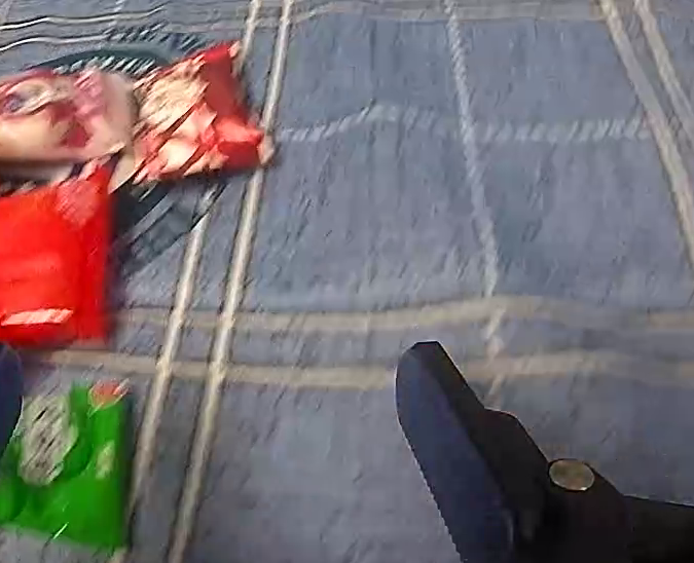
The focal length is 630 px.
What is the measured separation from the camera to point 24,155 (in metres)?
0.199

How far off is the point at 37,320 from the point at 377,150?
11.9 cm

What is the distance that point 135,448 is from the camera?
0.510 feet

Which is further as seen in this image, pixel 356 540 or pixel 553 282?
pixel 553 282

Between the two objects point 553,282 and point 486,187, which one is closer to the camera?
point 553,282

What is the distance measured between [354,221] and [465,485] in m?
0.112

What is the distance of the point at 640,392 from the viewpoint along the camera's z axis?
5.95 inches

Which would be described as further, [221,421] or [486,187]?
[486,187]

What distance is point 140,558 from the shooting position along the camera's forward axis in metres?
0.139

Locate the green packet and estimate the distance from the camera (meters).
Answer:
(65, 461), 0.147 meters

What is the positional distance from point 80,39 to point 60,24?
22 mm

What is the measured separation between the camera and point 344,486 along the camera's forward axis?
149 mm

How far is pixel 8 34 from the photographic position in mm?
269

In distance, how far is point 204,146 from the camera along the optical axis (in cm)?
19.6

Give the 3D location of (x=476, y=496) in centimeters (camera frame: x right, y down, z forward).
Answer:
(1.9, 3.1, 8.6)

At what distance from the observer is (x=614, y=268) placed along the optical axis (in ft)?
0.563

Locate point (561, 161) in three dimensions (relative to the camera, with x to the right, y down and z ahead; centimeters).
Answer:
(7.1, -3.6, 19.5)

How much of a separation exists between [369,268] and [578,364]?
0.065m
